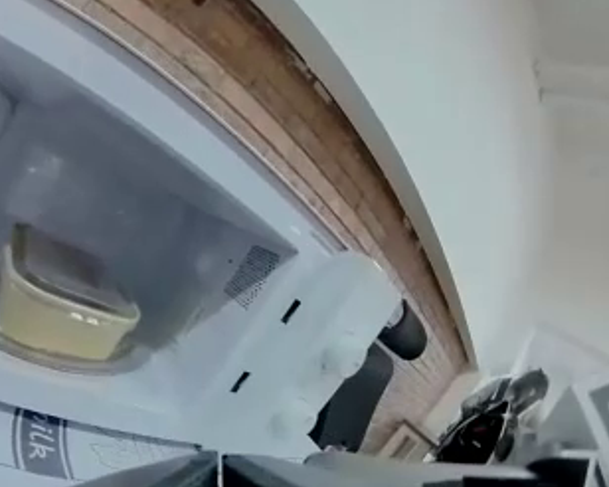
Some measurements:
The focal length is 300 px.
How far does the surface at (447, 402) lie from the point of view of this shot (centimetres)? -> 247.6 centimeters.
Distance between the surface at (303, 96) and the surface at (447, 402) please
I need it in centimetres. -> 277.2 centimeters.
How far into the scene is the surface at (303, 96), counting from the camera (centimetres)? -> 76.5 centimeters.
